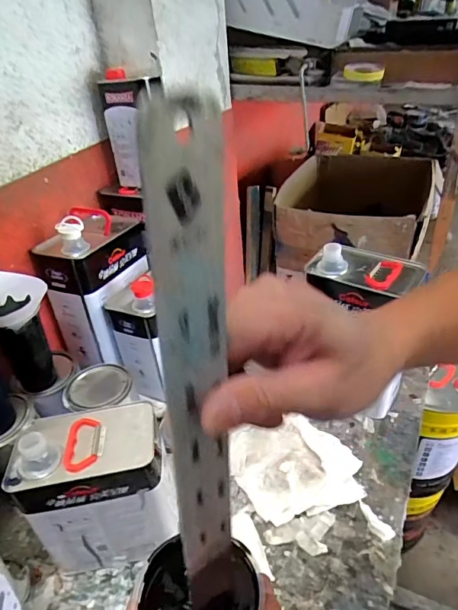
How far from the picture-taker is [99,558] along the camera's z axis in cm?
56.0

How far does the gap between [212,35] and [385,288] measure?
584mm

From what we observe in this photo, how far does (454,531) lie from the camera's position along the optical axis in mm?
1337

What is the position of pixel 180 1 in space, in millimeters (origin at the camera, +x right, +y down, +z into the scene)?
(-77, -491, 734)

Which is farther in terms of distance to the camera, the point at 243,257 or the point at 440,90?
the point at 243,257

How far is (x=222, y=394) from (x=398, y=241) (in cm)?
98.4

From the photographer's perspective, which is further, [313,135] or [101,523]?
[313,135]

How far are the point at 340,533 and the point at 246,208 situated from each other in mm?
817

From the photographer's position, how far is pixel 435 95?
0.901 meters

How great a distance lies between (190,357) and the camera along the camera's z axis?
6.50 inches

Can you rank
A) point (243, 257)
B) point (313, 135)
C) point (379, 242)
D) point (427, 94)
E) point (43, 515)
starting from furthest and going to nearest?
point (313, 135), point (243, 257), point (379, 242), point (427, 94), point (43, 515)

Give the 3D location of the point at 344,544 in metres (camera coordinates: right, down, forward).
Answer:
(0.156, 0.325, 0.580)

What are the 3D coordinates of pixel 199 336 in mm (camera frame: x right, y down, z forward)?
(-11, 12, 165)

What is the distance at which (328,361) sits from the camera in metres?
0.198

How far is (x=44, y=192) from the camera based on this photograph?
0.728 meters

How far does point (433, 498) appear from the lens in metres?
1.131

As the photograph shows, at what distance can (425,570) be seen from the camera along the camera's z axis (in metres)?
1.275

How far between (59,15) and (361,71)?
59.2 centimetres

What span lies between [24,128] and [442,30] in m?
1.040

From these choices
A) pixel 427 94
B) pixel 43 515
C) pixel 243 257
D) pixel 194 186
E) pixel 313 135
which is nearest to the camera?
pixel 194 186

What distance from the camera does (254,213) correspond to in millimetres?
1174

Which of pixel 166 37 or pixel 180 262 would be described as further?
pixel 166 37

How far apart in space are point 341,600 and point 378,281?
0.422 meters
